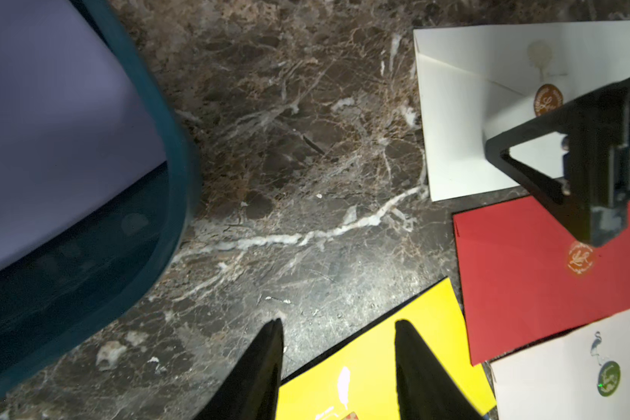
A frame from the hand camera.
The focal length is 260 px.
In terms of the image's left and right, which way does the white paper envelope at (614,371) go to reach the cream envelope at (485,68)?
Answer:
left
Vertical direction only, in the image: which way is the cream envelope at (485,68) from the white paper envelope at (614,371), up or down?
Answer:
up
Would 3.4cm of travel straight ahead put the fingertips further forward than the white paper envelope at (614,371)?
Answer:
No.
